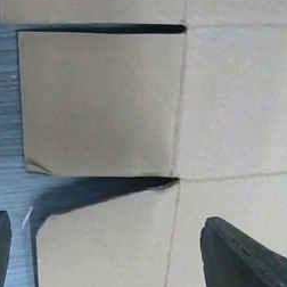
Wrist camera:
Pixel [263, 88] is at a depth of twenty centimetres.
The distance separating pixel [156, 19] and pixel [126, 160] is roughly six centimetres.
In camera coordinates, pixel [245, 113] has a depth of twenty centimetres.
